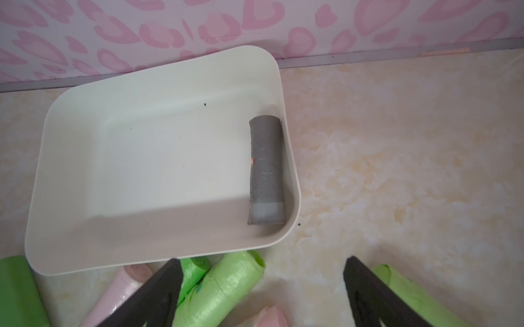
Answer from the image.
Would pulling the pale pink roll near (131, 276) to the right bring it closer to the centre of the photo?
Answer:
Yes
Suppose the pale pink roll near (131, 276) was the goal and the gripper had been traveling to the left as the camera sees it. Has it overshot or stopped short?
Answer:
Stopped short
